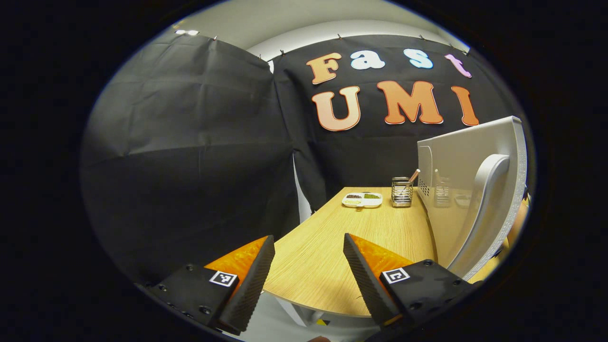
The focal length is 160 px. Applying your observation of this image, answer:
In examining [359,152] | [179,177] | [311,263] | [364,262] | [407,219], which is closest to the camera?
[364,262]

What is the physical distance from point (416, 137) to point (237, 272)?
917 millimetres

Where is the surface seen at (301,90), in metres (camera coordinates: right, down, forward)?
(-0.021, -0.675, 0.954)

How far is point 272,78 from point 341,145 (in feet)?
2.826

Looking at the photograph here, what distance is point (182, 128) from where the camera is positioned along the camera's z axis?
0.441 m

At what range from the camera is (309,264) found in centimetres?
25.1

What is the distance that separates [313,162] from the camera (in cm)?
108.0

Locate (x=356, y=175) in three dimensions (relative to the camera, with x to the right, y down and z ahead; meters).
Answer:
(0.326, 0.015, 0.900)

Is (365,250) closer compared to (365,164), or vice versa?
(365,250)

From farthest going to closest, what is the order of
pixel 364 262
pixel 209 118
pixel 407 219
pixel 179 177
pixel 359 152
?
pixel 359 152, pixel 209 118, pixel 179 177, pixel 407 219, pixel 364 262

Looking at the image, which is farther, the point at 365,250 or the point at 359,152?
the point at 359,152

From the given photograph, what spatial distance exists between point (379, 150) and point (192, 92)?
3.390 ft

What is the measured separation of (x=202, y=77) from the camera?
49.1 cm

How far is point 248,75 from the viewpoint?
0.780m

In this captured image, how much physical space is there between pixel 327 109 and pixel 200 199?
2.929ft

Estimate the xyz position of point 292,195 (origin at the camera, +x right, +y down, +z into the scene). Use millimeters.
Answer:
(-84, 184, 1051)

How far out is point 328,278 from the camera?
0.663 ft

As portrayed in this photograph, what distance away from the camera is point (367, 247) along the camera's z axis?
0.108 metres

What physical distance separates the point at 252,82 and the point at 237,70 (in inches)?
6.18

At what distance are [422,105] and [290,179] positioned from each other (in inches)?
39.86

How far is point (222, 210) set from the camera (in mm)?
597

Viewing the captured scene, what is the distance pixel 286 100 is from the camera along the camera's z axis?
1.008 m
